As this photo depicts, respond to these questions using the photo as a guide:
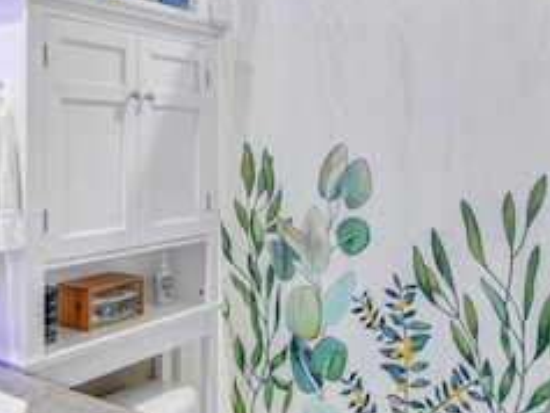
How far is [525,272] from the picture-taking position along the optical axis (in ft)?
5.58

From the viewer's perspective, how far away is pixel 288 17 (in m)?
1.89

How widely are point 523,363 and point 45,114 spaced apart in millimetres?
1191

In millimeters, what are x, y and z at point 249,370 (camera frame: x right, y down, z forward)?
(-87, 455, 2059)

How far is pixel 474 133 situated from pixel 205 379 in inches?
36.1

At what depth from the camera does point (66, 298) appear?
5.11 feet

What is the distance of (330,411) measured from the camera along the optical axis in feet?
6.40

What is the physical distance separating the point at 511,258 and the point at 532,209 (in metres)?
0.12

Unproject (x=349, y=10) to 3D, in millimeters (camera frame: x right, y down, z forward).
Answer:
(184, -513, 1821)

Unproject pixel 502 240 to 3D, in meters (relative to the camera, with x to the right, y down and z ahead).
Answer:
(0.50, 0.07, 1.72)

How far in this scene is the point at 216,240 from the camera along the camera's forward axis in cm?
190

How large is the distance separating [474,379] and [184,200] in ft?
2.61

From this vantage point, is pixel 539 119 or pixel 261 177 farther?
pixel 261 177

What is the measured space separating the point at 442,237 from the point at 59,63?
990 mm

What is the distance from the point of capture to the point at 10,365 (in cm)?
134

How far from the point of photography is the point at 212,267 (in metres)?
1.88

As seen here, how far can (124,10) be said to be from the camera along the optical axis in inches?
58.7

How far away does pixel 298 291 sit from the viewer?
1.95 metres

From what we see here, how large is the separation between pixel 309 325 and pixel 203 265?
33cm
